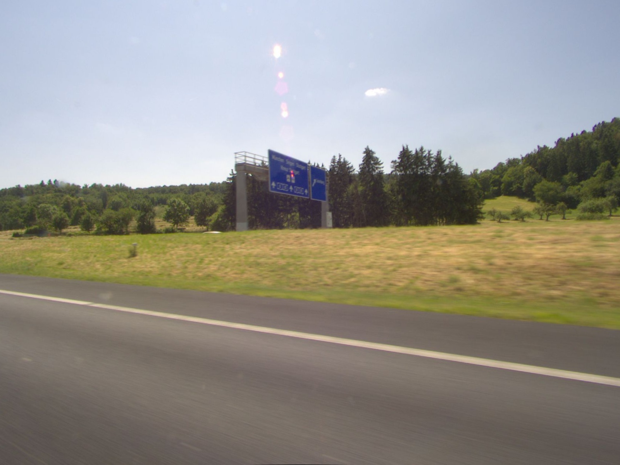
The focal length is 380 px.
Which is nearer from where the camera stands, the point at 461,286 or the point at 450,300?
the point at 450,300

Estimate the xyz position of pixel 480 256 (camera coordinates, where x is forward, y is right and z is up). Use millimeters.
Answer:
(13370, 5894, -805)

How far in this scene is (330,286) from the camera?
1331 cm

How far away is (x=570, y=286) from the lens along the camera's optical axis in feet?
34.6

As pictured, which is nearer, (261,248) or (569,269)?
(569,269)

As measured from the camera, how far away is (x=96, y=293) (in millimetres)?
10876

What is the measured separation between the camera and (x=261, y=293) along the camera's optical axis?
438 inches

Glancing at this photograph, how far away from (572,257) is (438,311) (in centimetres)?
652

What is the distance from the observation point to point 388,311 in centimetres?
829

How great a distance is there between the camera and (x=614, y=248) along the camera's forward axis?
12.6m

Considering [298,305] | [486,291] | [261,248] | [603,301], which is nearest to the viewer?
[298,305]

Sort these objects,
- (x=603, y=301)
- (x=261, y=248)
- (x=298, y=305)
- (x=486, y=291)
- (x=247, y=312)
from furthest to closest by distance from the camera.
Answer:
(x=261, y=248) → (x=486, y=291) → (x=603, y=301) → (x=298, y=305) → (x=247, y=312)

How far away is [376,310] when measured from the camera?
27.6 ft

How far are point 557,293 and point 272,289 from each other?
791cm

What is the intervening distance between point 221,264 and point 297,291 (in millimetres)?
7098

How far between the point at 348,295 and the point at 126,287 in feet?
23.9

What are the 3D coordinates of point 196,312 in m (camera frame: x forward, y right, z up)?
(8.00, -2.43, -1.64)

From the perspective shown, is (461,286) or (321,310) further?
(461,286)

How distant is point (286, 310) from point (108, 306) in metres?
4.16

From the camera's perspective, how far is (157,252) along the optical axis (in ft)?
72.1

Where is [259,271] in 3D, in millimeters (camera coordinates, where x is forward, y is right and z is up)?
(15819, -2135, -1550)

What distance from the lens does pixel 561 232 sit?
16311 millimetres

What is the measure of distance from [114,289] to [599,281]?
45.7 feet
